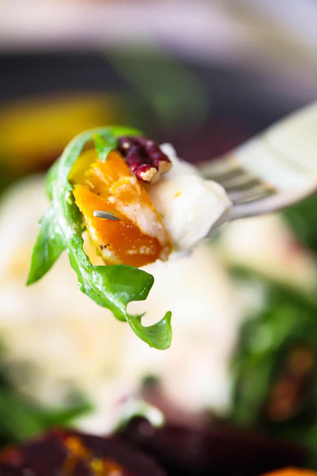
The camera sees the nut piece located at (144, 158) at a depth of 17.4 cm.
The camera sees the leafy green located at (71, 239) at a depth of 16.0 cm.
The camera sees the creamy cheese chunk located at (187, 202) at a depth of 17.0 cm.
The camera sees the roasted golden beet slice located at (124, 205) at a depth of 16.4 cm.
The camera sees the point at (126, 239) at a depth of 16.1 cm.
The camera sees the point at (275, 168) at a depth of 20.1 cm.
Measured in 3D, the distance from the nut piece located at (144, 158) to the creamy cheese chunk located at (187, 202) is 1.6 cm.
